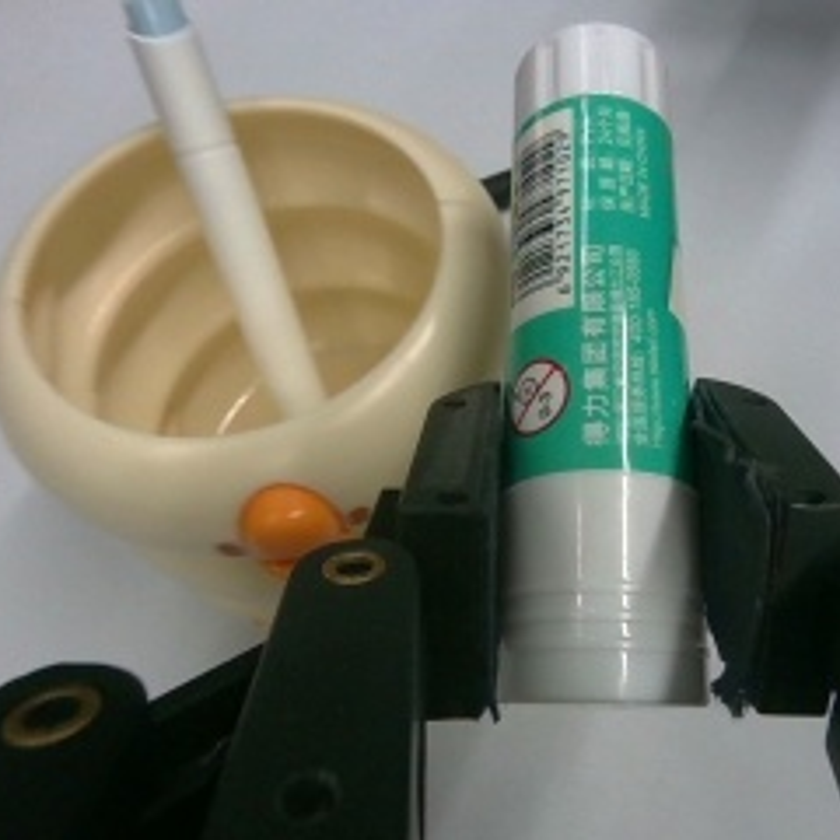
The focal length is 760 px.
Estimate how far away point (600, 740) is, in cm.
19.2
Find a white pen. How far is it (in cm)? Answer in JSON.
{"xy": [229, 211], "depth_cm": 15.3}
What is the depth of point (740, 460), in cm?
8.3
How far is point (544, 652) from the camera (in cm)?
8.5
